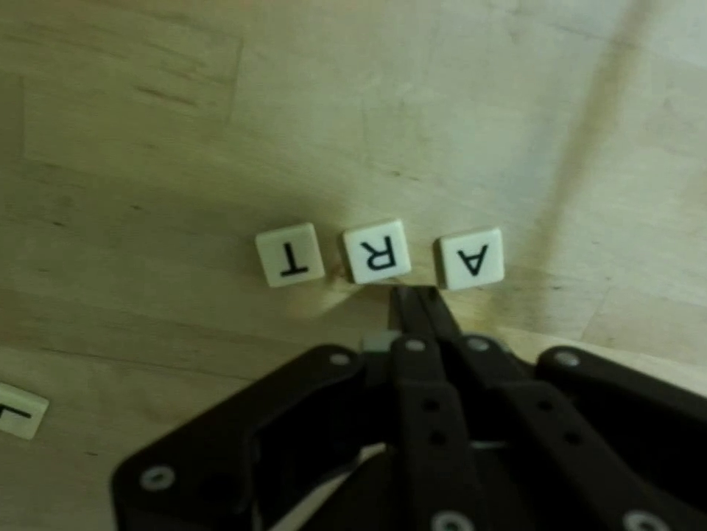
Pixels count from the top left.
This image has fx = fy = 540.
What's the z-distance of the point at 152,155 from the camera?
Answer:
Approx. 154 mm.
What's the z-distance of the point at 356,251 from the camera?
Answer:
Approx. 171 mm.
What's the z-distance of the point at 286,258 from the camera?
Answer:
Approx. 172 mm.
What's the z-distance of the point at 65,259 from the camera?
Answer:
Approx. 166 mm.
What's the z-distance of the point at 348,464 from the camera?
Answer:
Approx. 122 mm.
